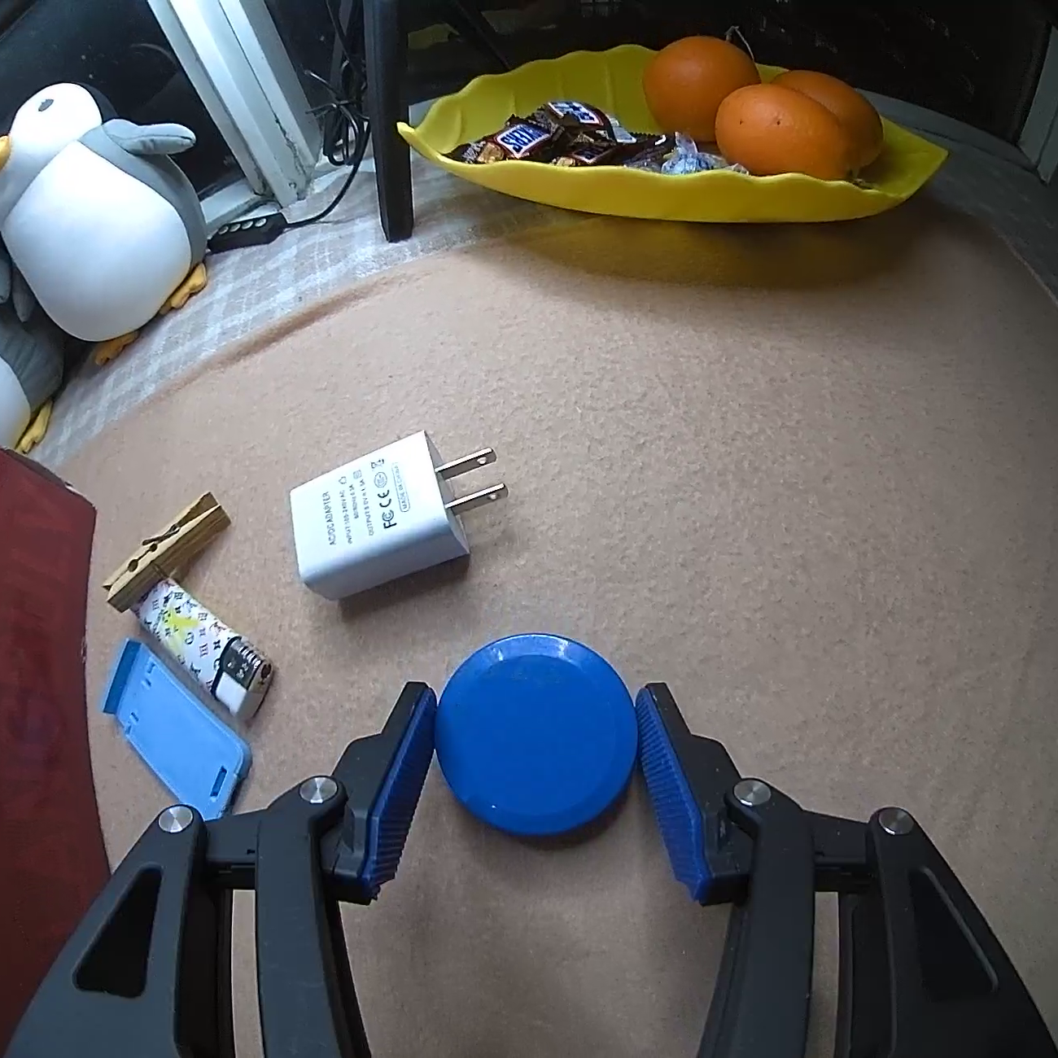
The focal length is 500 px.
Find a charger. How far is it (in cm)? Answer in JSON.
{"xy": [378, 529], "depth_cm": 13.2}
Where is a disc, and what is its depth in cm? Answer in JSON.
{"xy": [536, 732], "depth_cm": 11.2}
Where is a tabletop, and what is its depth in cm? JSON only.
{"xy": [775, 504], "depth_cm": 14.3}
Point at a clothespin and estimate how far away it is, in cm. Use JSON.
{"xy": [166, 549], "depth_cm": 14.9}
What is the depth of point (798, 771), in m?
0.119
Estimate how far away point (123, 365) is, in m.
0.226
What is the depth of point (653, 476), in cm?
15.1
